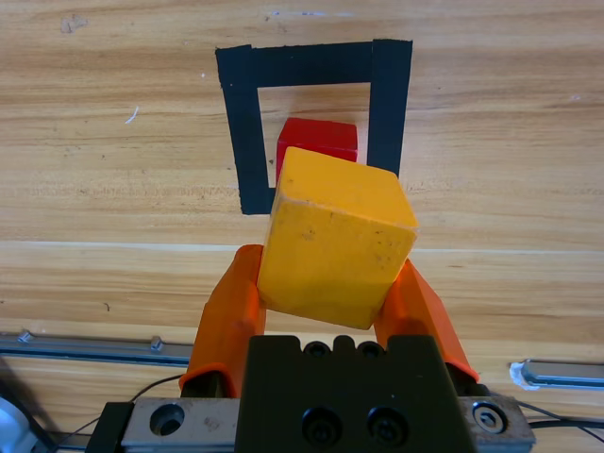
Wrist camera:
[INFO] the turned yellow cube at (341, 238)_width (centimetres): 4.1
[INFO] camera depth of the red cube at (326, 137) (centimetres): 18.9
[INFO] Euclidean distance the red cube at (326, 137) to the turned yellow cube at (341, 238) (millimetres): 96
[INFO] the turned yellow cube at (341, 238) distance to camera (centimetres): 10.8
